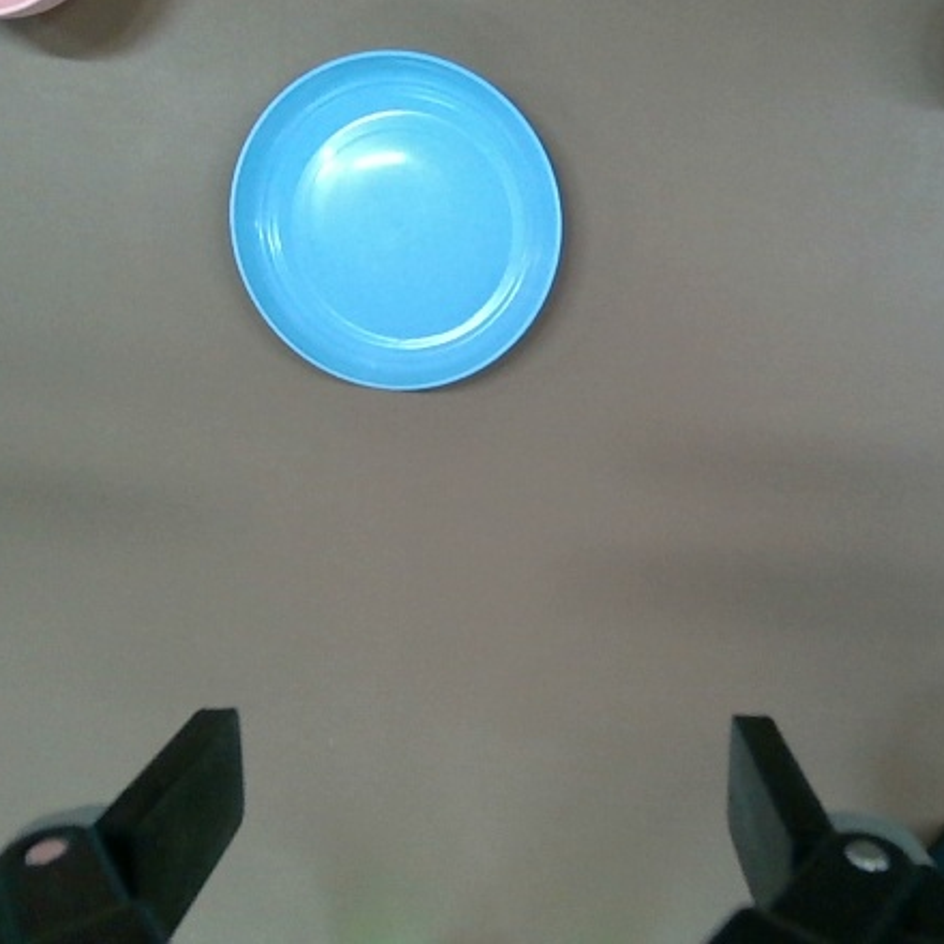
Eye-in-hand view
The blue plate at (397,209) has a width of 19.9 centimetres.
